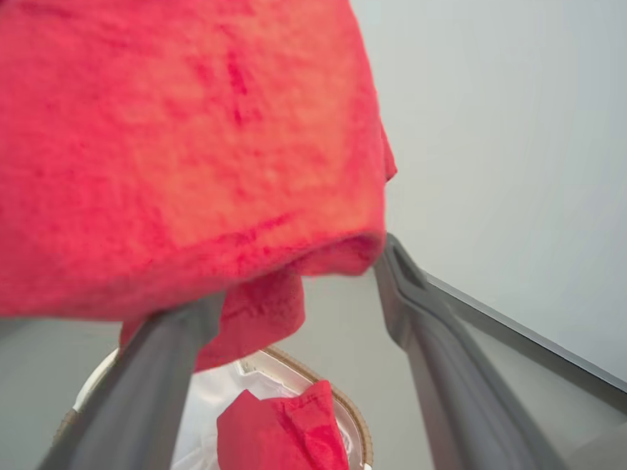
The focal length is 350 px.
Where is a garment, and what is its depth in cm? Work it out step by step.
Location: (278, 433)
Endpoints: (216, 428), (337, 425)
Span in the image = √((337 - 216)² + (428 - 425)²) = 121 px
Real span ≈ 12.5 cm
Depth = focal length × real span / span in the image = 350 × 12.5 / 121 = 36.2 cm
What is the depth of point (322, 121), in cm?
7.8
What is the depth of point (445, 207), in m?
0.607
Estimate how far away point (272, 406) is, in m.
0.384
